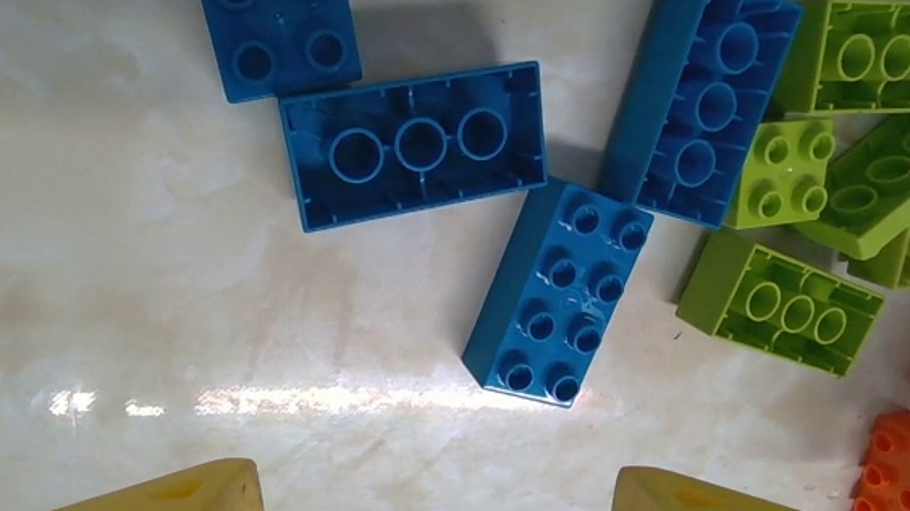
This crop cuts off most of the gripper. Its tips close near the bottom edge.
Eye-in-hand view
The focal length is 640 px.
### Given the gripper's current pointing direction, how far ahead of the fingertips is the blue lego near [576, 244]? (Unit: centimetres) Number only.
9.3

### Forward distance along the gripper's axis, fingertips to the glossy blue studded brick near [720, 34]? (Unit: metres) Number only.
0.108

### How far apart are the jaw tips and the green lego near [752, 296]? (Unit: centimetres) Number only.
15.4

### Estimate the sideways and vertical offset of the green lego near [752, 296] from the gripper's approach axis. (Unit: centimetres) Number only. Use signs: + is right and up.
[10.2, -2.9]

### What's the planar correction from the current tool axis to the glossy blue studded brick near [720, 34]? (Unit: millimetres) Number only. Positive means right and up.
[74, 53]

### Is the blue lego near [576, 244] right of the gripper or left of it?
right

